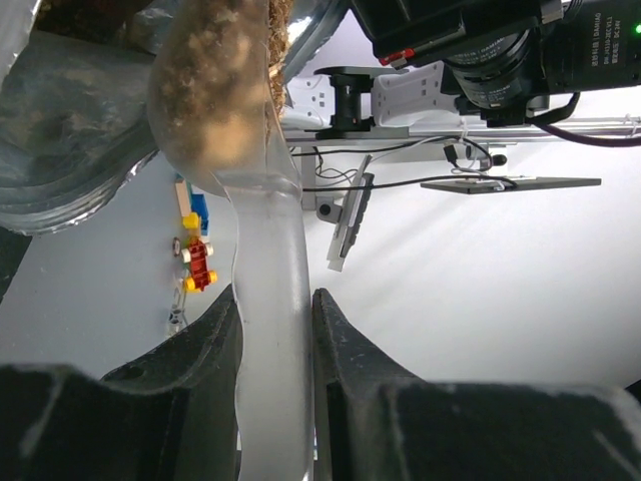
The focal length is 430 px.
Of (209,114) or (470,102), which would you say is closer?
(209,114)

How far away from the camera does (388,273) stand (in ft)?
4.774

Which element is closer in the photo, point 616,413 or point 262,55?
point 616,413

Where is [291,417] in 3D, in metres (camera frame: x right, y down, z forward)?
(-0.008, 0.047, 0.115)

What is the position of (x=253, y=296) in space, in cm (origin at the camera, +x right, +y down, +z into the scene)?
(-1.9, 1.6, 12.0)

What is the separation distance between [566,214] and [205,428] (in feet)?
4.748

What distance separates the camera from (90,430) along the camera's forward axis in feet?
0.135

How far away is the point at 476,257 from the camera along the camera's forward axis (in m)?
1.423

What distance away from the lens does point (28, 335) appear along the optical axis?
37.8 cm

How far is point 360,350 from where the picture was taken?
0.091 meters

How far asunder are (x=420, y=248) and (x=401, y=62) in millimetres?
1158

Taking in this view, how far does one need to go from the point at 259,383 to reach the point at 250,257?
0.113 feet

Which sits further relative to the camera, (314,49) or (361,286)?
(361,286)

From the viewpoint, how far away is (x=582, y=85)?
285mm

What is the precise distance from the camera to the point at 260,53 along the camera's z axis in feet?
0.409

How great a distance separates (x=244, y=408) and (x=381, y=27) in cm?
21.4

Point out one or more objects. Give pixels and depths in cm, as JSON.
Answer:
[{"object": "kibble", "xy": [212, 90], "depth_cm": 12.0}]

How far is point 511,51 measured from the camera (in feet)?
0.893
